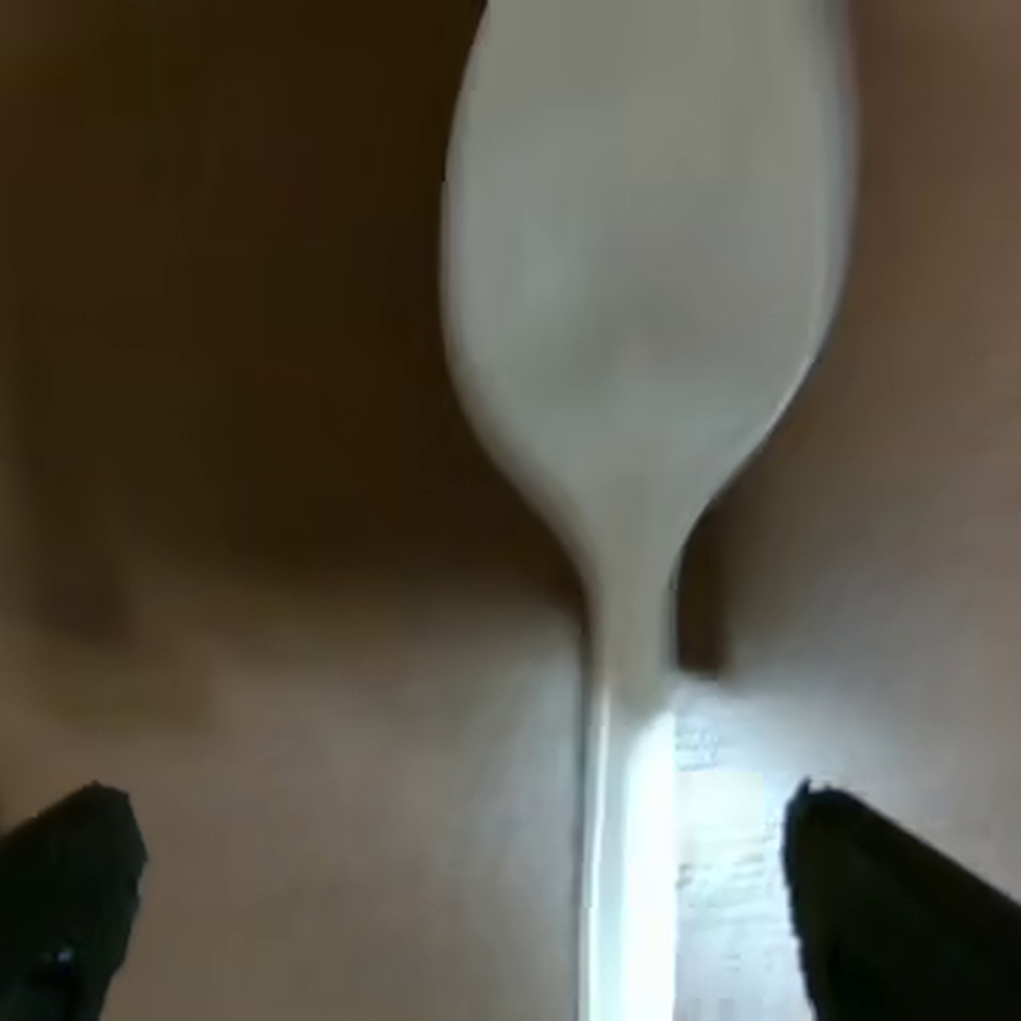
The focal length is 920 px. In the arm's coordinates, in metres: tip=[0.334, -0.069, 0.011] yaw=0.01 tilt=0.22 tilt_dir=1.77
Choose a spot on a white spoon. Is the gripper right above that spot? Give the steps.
White spoon: at (650, 146)
Going straight down, the gripper lands at: (452, 738)
Gap right in the picture: about 0.020 m
Gap up in the picture: about 0.069 m
Picture right, in the arm's axes = (cos(yaw), sin(yaw)) = (cos(0.01), sin(0.01)) = (1.000, 0.010)
Picture up, in the arm's axes = (-sin(yaw), cos(yaw)) = (-0.010, 1.000)
Move = gap right * picture right + gap up * picture up = 0.020 * (1.000, 0.010) + 0.069 * (-0.010, 1.000) = (0.019, 0.069) m
New position = tip + move = (0.334, -0.069) + (0.019, 0.069) = (0.353, 0.000) m
Distance to move = sqrt(0.019^2 + 0.069^2) = 0.072 m
Lined up (within 0.02 m)? 0.072 >= 0.02, so no
